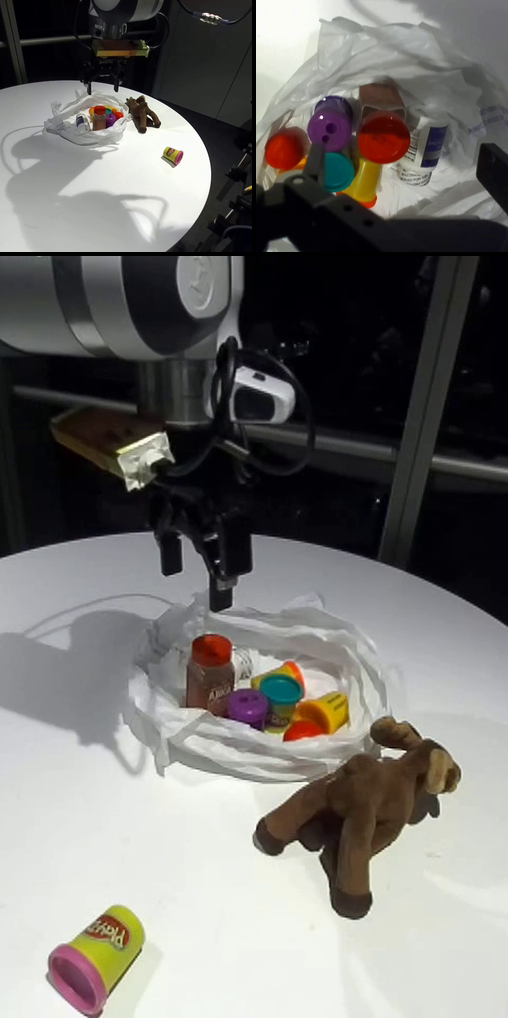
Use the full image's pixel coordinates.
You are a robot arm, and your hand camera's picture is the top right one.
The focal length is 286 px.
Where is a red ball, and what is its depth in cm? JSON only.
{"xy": [285, 149], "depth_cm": 31.7}
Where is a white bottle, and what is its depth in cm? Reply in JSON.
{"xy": [424, 144], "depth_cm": 30.1}
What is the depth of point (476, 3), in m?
0.29
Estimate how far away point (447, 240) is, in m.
0.09
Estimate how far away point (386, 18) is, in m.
0.30
